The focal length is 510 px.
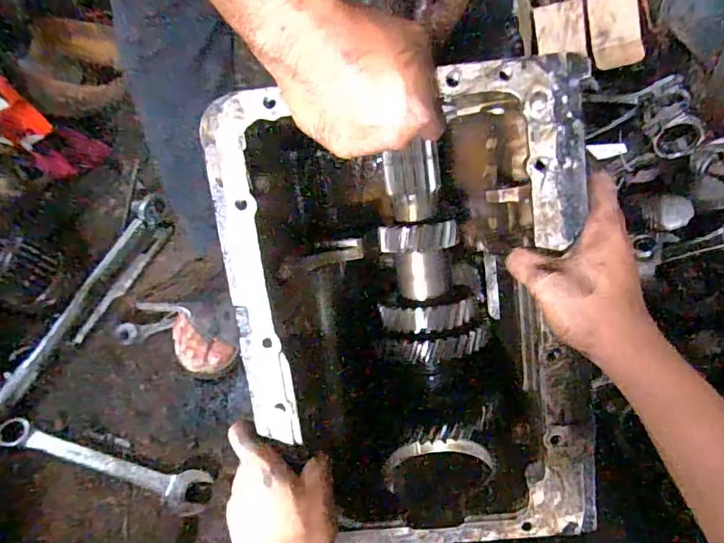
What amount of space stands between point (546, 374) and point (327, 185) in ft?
1.137

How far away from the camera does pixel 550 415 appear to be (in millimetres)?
375

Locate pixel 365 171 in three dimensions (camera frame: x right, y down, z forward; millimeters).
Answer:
(7, -122, 630)

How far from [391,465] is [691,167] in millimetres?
637

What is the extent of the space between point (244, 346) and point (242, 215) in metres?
0.100

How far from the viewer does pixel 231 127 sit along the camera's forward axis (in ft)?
1.202

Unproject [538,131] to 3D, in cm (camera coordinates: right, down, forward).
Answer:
(12.0, -9.5, 33.5)

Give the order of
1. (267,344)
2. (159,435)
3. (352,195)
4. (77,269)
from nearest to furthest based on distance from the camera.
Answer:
(267,344) < (352,195) < (159,435) < (77,269)

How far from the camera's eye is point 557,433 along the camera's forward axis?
0.377m

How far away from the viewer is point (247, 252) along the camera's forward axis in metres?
0.386

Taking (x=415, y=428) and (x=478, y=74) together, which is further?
(x=415, y=428)

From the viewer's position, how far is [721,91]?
83.3cm

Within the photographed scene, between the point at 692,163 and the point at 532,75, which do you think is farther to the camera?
the point at 692,163

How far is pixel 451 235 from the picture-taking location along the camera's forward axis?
541 mm

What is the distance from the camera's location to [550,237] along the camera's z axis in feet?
1.135

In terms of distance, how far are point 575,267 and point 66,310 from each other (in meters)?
0.798

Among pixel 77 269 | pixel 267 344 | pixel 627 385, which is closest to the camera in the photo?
pixel 627 385

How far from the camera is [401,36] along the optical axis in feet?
1.038

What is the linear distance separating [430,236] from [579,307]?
23.1 cm

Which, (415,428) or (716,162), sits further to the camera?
(716,162)

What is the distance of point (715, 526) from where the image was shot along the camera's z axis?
0.890 ft

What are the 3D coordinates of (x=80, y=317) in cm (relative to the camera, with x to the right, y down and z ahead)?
(-43.1, 7.2, 84.8)

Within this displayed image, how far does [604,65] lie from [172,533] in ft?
3.582
